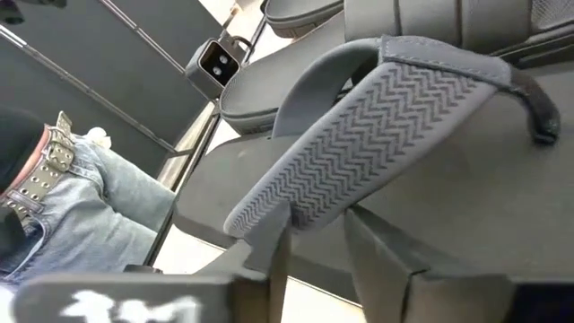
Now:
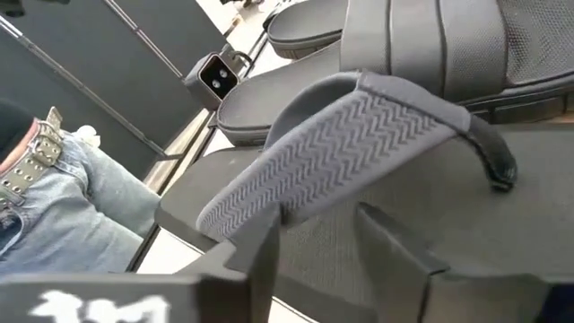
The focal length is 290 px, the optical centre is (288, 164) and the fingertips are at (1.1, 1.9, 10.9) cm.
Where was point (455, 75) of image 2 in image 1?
[473, 27]
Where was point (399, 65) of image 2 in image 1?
[410, 23]
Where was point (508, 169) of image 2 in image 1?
[550, 119]
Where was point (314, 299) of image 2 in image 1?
[330, 275]
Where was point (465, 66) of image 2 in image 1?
[484, 16]
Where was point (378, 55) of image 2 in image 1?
[387, 17]
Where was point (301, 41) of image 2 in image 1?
[301, 18]
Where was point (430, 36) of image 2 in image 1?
out of view
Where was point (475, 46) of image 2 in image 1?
out of view
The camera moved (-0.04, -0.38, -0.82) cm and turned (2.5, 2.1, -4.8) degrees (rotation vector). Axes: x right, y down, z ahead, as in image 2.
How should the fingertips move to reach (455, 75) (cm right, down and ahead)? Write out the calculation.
Same point in image 1: (473, 27)
Lens distortion: small, but the point shifts too little to triangulate reliably
Depth ≈ 13.4 cm
Right of the camera = (x − centre x) × depth / focal length = (455 − 288) × 13.4 / 290 = 7.7 cm
Down from the camera = (y − centre y) × depth / focal length = (75 − 164) × 13.4 / 290 = -4.1 cm
From the fingertips = (right, down, depth) − fingertips = (7.7, -4.1, 13.4) − (1.1, 1.9, 10.9) = (6.6, -6.0, 2.5) cm
Between the fingers? no
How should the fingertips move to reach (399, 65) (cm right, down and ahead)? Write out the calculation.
Same point in image 1: (410, 23)
Lens distortion: small
Without the rotation = (410, 23) rotated by (-2.5, -2.1, 4.8) degrees = (406, 50)
Shift in y = 50 − 65 = -15 px
Pixels from centre = 50 − 164 = -114 px
Depth = (focal length × move down − pixels from centre × move ahead) / shift = (290 × (-0.38) − (-114) × (-0.82)) / (-15) = (-110.2 − 93.48) / (-15) = -203.68 / (-15) = 13.6 cm
Right of the camera = (x − centre x) × depth / focal length = (399 − 288) × 13.6 / 290 = 5.2 cm
Down from the camera = (y − centre y) × depth / focal length = (65 − 164) × 13.6 / 290 = -4.6 cm
From the fingertips = (right, down, depth) − fingertips = (5.2, -4.6, 13.6) − (1.1, 1.9, 10.9) = (4.1, -6.5, 2.7) cm
Between the fingers? no
